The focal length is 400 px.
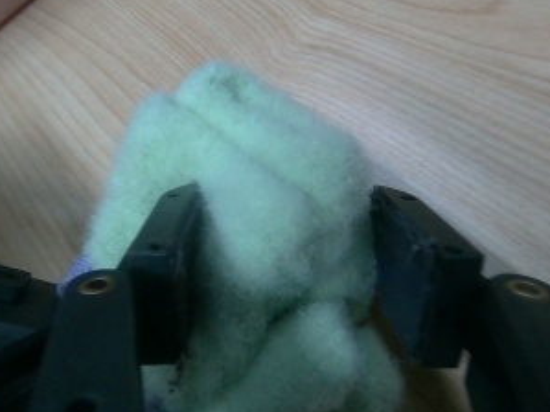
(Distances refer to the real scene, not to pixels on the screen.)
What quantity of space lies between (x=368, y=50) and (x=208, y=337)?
0.12 meters

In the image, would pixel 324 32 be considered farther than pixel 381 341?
Yes

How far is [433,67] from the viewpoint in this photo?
0.14m

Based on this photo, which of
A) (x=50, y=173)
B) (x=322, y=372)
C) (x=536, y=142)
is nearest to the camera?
(x=322, y=372)

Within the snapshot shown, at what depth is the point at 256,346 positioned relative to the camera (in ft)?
0.25

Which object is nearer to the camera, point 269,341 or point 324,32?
point 269,341

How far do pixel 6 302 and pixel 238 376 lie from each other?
0.05 meters

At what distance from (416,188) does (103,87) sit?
13.9cm

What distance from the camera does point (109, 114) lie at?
0.17 meters

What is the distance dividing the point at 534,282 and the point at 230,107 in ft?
0.22

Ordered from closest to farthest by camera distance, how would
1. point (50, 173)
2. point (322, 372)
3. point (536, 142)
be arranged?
point (322, 372), point (536, 142), point (50, 173)

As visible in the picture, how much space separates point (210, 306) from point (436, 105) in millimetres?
96

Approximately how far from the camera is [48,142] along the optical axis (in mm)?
168

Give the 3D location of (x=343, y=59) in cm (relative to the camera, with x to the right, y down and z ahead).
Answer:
(2.4, -5.3, 14.5)

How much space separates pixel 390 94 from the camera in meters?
0.13

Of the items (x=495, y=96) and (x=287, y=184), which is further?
(x=495, y=96)

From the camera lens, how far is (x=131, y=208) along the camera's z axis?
8.7 cm

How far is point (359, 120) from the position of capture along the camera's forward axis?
13.3cm

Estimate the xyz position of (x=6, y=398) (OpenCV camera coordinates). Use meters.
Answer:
(-0.037, 0.027, 0.053)

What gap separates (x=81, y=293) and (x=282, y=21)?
0.455ft

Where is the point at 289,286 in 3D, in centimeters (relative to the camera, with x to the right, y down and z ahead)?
(0.3, 1.6, 7.8)

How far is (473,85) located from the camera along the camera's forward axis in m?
0.13

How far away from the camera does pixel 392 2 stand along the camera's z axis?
15.0 cm
